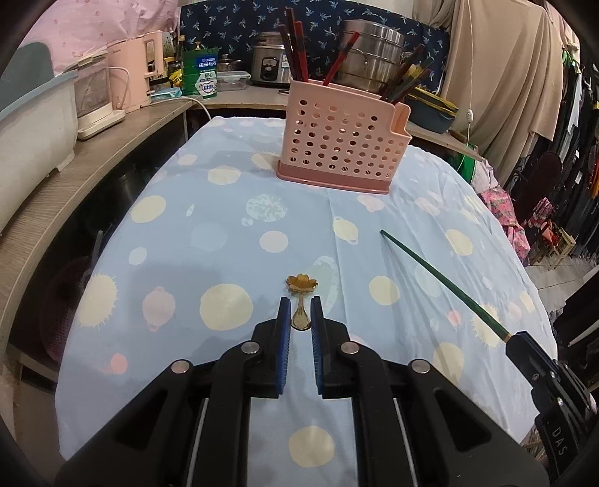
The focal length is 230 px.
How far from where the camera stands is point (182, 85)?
0.556m

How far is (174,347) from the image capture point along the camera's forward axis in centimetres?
15.3

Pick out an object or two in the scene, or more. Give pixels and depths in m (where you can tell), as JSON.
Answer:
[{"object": "light blue cloth", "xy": [232, 239], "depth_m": 0.239}, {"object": "wooden counter", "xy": [93, 157]}, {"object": "pink perforated utensil holder", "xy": [343, 148], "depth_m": 0.293}, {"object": "small gold spoon", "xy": [301, 284], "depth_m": 0.211}]

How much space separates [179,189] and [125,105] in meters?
0.481

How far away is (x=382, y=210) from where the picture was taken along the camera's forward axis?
0.313 m

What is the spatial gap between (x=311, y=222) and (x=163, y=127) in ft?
1.912

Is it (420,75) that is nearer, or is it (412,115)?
(420,75)

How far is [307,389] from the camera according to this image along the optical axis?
15.1 centimetres

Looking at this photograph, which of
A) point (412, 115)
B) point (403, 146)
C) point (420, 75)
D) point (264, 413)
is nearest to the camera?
point (264, 413)

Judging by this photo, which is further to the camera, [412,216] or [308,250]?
[412,216]

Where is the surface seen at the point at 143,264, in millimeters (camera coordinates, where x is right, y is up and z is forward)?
(-162, -22, 198)

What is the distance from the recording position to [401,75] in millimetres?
207

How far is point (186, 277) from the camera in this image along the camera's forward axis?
0.198m

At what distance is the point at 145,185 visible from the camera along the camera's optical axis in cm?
55.3

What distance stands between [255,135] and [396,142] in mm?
279

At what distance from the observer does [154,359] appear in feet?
0.465

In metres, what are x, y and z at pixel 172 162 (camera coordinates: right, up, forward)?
(-0.215, 0.136, 0.328)

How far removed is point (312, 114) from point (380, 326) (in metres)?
0.256
